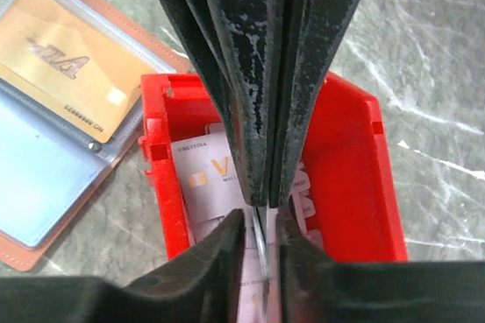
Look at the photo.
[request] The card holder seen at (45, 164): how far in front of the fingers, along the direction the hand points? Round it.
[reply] That'd be 5cm.
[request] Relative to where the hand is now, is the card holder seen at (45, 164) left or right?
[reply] I'd say left.
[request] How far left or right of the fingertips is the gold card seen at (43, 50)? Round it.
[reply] 13cm to the left, approximately.
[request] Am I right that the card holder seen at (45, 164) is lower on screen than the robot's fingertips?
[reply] No.
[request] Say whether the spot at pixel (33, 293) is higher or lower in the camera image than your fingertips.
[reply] In the camera image, the spot at pixel (33, 293) appears lower than the fingertips.
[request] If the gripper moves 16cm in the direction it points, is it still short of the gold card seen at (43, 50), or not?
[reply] no
